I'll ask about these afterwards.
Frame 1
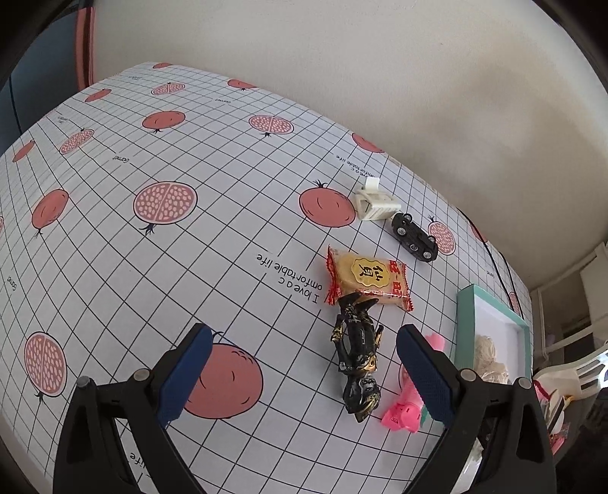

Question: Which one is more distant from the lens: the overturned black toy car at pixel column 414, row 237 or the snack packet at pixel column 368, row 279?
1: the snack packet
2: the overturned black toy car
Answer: 2

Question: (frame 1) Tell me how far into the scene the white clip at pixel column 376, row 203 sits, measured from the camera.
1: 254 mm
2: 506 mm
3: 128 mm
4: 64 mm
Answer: 1

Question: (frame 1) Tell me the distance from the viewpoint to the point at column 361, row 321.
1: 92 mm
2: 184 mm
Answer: 2

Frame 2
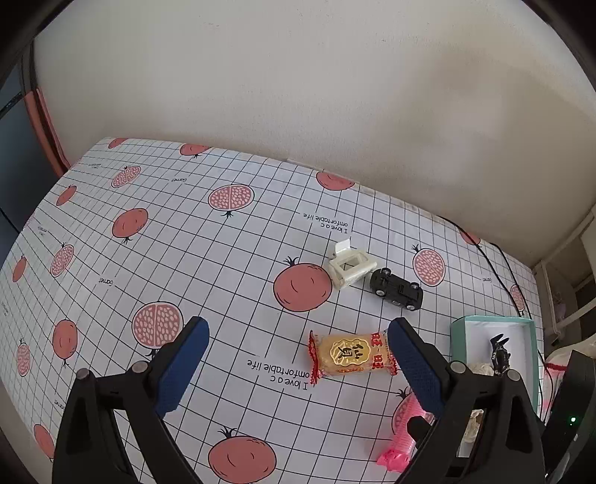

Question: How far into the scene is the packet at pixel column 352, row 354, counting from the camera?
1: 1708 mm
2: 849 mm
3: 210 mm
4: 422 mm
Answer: 3

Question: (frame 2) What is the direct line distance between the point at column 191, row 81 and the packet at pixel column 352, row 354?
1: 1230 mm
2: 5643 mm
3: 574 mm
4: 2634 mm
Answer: 3

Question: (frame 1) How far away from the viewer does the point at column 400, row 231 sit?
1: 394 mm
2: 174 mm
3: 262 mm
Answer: 3

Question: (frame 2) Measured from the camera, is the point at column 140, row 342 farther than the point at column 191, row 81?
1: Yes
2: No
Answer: 2

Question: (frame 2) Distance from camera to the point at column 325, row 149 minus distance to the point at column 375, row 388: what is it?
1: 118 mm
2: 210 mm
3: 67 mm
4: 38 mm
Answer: 2

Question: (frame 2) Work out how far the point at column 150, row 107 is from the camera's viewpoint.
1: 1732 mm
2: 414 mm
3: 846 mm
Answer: 2

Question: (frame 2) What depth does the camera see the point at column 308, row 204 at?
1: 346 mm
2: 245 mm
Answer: 1

